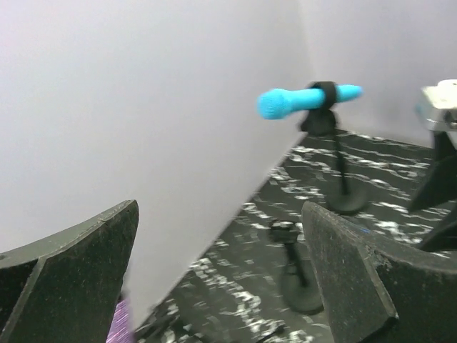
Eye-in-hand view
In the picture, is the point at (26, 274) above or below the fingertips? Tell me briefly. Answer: The point at (26, 274) appears below the fingertips in the picture.
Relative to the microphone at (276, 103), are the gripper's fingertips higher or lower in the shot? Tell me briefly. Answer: The gripper's fingertips are lower in the shot.
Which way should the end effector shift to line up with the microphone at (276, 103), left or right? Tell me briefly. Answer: Right.
